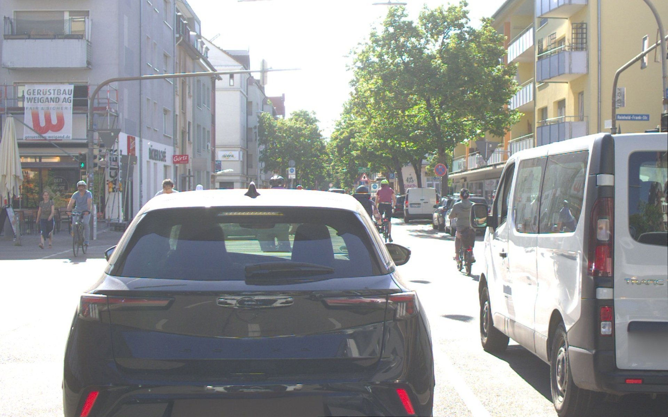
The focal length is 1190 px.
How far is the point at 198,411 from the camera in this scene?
17.1ft

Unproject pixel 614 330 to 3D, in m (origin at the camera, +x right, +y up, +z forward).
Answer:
(1.72, -0.76, 7.24)

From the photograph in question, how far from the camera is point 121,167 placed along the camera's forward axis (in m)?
46.7

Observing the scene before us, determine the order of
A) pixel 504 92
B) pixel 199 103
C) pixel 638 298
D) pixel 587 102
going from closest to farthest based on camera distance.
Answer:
pixel 638 298 < pixel 587 102 < pixel 504 92 < pixel 199 103

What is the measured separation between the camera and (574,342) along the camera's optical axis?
8.03m

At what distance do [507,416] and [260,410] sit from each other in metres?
3.44

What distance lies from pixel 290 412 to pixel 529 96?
6021 cm

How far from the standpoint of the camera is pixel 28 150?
139 feet

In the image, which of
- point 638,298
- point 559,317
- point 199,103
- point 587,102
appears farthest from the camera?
point 199,103

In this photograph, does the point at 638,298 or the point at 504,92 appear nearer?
the point at 638,298

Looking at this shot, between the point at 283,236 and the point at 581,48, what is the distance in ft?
142

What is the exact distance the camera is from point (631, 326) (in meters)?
7.25

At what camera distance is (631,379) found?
7.16 m

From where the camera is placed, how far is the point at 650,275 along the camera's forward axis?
7244mm

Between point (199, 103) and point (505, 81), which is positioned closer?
point (505, 81)

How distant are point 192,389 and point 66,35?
42.0 m

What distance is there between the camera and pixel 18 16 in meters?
46.7

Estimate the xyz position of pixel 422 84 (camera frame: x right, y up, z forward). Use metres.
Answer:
(4.03, 5.31, 53.17)

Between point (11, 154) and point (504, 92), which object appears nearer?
point (11, 154)

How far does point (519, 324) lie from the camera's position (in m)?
9.97

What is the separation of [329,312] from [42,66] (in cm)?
4245

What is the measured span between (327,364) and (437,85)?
4842cm

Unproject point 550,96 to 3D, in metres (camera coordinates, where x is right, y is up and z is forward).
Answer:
(10.71, 5.26, 58.40)
